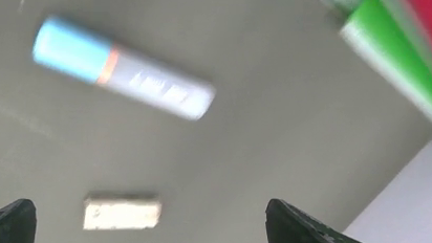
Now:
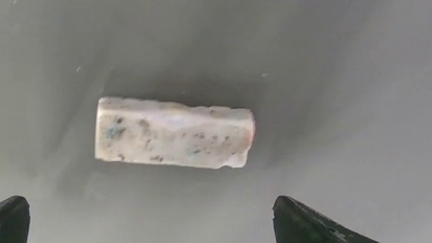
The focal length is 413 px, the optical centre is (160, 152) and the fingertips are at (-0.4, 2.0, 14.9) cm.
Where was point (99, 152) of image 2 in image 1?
[85, 225]
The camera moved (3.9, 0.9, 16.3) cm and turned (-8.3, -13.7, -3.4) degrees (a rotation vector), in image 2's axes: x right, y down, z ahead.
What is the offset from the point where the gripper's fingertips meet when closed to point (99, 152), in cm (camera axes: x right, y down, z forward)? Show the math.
In image 1: (85, 225)
Lens distortion: small
Without the rotation = (85, 225) rotated by (8.3, 13.7, 3.4) degrees = (183, 162)
Shift in x = 183 - 99 = 84 px
Pixels from centre = 183 - 160 = 23 px
Depth = (focal length × move right - pixels from centre × move ahead) / shift = (413 × 3.9 - 23 × 16.3) / 84 = (1610.7 - 374.9) / 84 = 1235.8 / 84 = 14.7 cm
Right of the camera = (x - centre x) × depth / focal length = (99 - 160) × 14.7 / 413 = -2.2 cm
Down from the camera = (y - centre y) × depth / focal length = (152 - 152) × 14.7 / 413 = 0.0 cm
Offset = (right, down, depth) - fingertips = (-2.2, 0.0, 14.7) - (-0.4, 2.0, 14.9) = (-1.8, -2.0, -0.2) cm
If I closed now, would that point be between the fingertips? maybe
